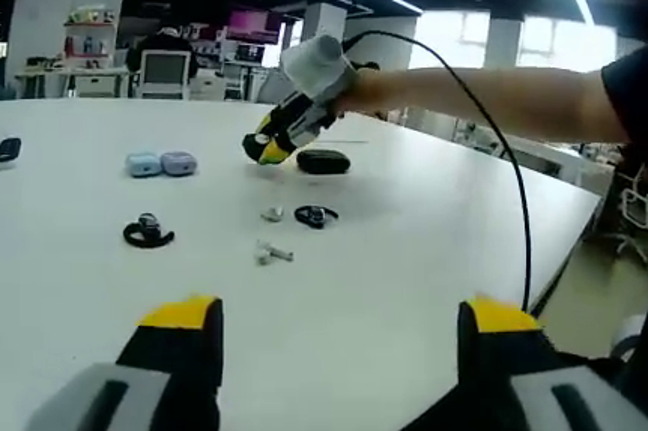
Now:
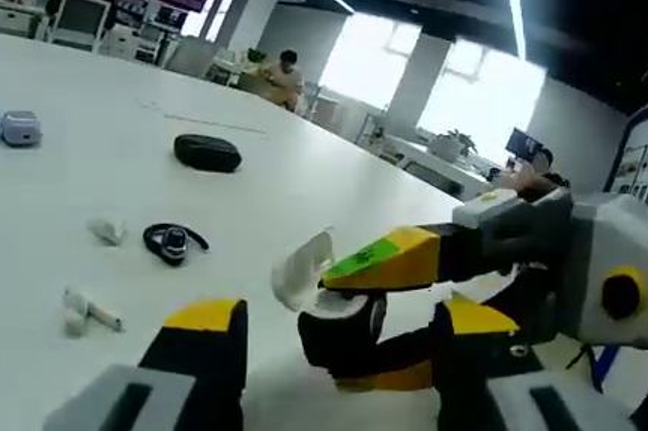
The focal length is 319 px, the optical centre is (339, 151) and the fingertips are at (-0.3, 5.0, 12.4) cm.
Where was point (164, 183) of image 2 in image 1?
[298, 185]
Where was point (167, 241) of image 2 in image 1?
[311, 214]
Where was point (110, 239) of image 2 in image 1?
[273, 218]
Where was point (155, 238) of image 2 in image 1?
[303, 213]
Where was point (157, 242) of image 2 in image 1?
[305, 216]
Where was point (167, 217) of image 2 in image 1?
[307, 202]
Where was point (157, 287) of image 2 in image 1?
[311, 238]
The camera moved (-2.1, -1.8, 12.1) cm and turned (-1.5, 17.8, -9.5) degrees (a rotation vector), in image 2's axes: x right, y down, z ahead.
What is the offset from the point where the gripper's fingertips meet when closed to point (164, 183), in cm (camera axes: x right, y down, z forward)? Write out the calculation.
In image 1: (298, 185)
Lens distortion: too large to triangulate
Depth by eye ≈ 27.6 cm
Right of the camera ≈ -17.1 cm
Down from the camera ≈ 3.1 cm
Offset = (right, down, depth) − fingertips = (-17.1, 3.1, 27.6) − (-0.3, 5.0, 12.4) = (-16.8, -1.9, 15.2) cm
Would the fingertips close on that exact spot? no
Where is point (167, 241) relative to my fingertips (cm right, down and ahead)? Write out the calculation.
In image 1: (311, 214)
Lens distortion: too large to triangulate
Depth by eye ≈ 18.9 cm
Right of the camera ≈ -11.8 cm
Down from the camera ≈ 6.1 cm
Offset = (right, down, depth) − fingertips = (-11.8, 6.1, 18.9) − (-0.3, 5.0, 12.4) = (-11.5, 1.1, 6.5) cm
Would the fingertips close on that exact spot? no
